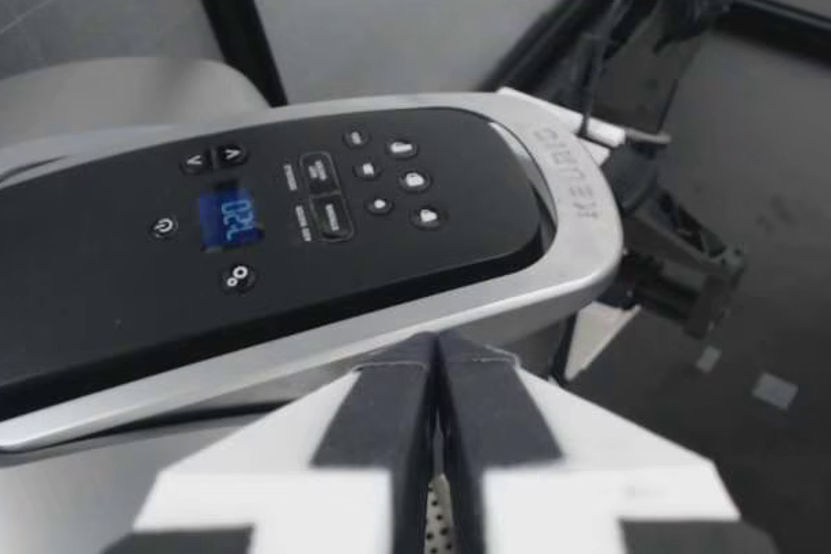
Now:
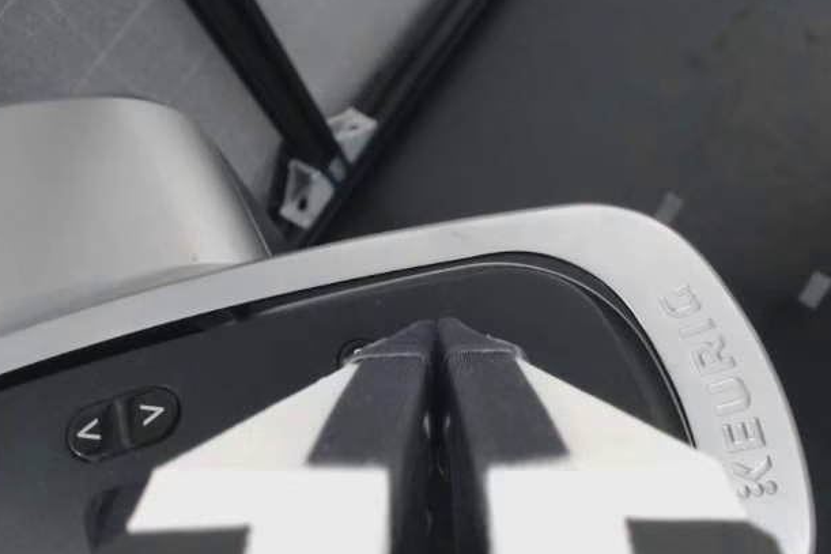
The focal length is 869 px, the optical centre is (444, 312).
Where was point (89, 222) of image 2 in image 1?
[194, 109]
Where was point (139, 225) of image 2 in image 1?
[224, 114]
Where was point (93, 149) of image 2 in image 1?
[199, 82]
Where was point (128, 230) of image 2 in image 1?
[218, 114]
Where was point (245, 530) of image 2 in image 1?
on the gripper
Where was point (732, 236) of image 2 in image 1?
[642, 332]
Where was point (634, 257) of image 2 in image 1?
[518, 115]
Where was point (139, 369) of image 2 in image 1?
[226, 139]
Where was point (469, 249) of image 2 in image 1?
[423, 103]
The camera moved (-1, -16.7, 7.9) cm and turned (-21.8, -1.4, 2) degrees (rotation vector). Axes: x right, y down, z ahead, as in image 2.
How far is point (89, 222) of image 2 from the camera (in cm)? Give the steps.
Same point in image 1: (194, 109)
Lens distortion: small
Corrected for the turn = (194, 109) rotated by (21.8, 1.4, -2) degrees = (159, -281)
Shift in y = -281 - 222 = -503 px
Pixels from centre = -281 - 312 = -593 px
Depth = (focal length * move down - pixels from centre * move ahead) / shift = (869 * (-16.7) - (-593) * 7.9) / (-503) = (-14512.3 - (-4684.7)) / (-503) = -9827.6 / (-503) = 19.5 cm
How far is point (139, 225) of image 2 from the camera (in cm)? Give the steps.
Same point in image 1: (224, 114)
Lens distortion: small
Corrected for the turn = (224, 114) rotated by (21.8, 1.4, -2) degrees = (194, -276)
Shift in y = -276 - 225 = -501 px
Pixels from centre = -276 - 312 = -588 px
Depth = (focal length * move down - pixels from centre * move ahead) / shift = (869 * (-16.7) - (-588) * 7.9) / (-501) = (-14512.3 - (-4645.2)) / (-501) = -9867.1 / (-501) = 19.7 cm
